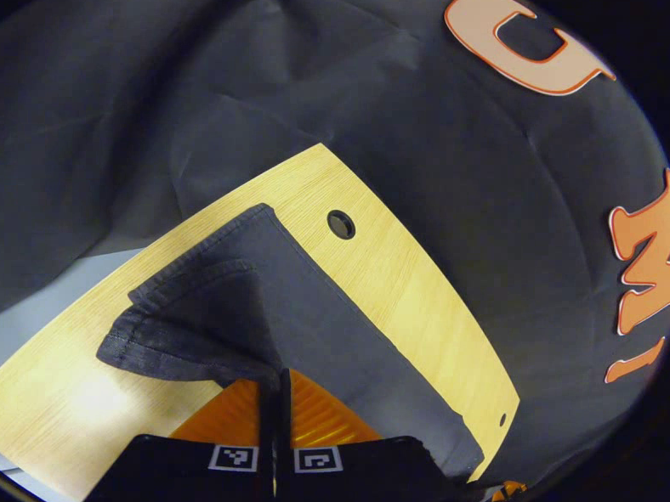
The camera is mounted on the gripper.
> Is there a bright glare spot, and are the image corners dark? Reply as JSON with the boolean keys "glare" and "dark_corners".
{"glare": true, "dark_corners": true}
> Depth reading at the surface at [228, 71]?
The depth is 45.3 centimetres.
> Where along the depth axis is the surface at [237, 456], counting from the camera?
Maybe 5.8 centimetres.
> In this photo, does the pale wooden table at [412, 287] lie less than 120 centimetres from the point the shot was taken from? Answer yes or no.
Yes.
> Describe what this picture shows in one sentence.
A gripper with orange fingers is at a piece of dark folded fabric on a pale wooden surface, with a black sheet bearing orange letters behind it.
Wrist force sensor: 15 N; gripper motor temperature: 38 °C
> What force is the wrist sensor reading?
15 N
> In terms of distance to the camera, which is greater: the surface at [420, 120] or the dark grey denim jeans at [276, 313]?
The surface at [420, 120] is the farther one.
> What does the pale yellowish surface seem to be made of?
wood or wood-effect board
